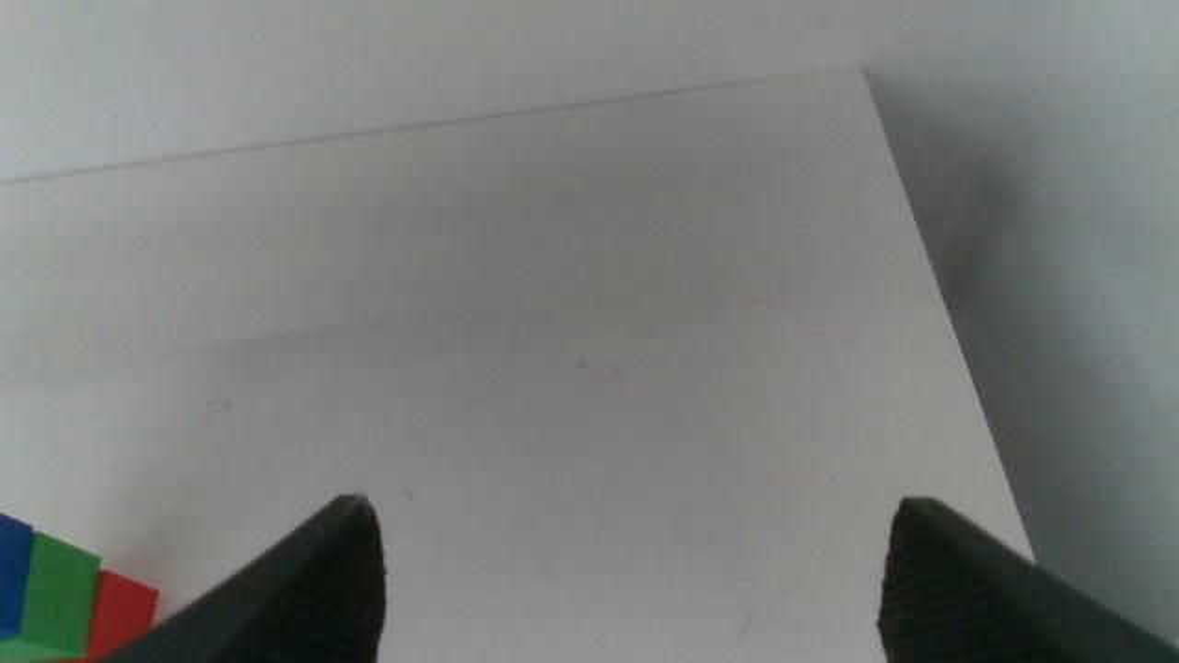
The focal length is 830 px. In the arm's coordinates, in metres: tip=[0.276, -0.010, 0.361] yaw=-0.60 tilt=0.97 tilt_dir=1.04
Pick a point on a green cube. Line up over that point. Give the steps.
Green cube: pixel (63, 568)
Spot straight below the gripper: below the image
Offset right in the image ≈ -0.282 m
Offset up in the image ≈ 0.093 m
Image right, in the arm's axes = (cos(yaw), sin(yaw)) = (cos(-0.60), sin(-0.60)) = (0.825, -0.565)
Image up, in the arm's axes = (-sin(yaw), cos(yaw)) = (0.565, 0.825)
Move = offset right × image right + offset up × image up = -0.282 × (0.825, -0.565) + 0.093 × (0.565, 0.825) = (-0.180, 0.236) m
Goal = tip + move = (0.276, -0.010) + (-0.180, 0.236) = (0.096, 0.226) m
Length of the move = √((-0.180)² + 0.236²) = 0.297 m
Lined up to begin with (within 0.02 m)? 0.297 ≥ 0.02, so no
